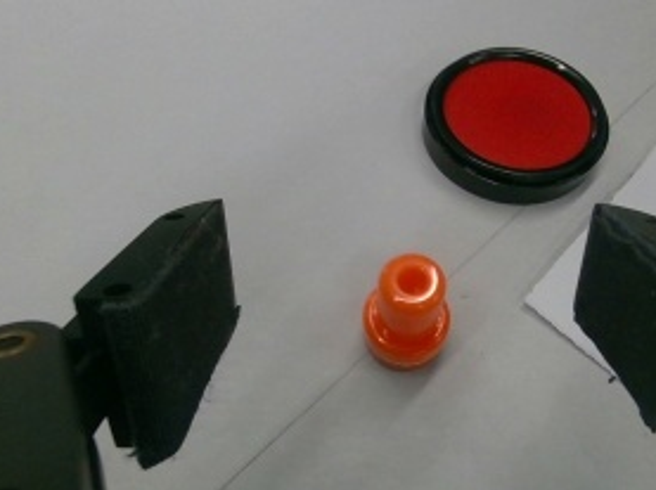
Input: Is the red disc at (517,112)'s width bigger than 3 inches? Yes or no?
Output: no
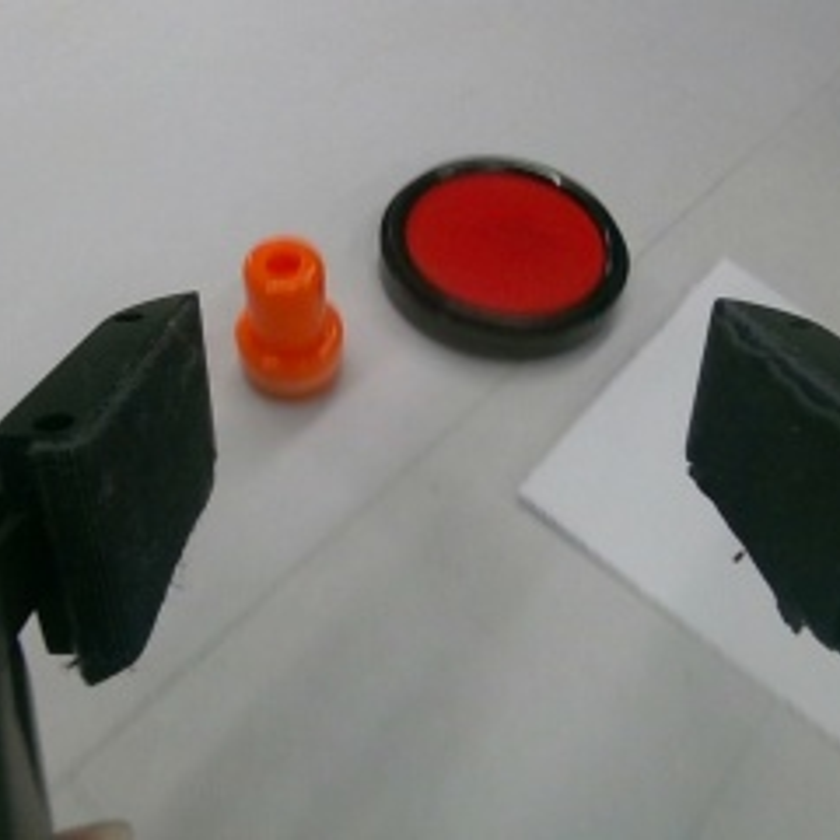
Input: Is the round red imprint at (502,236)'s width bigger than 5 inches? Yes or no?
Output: no
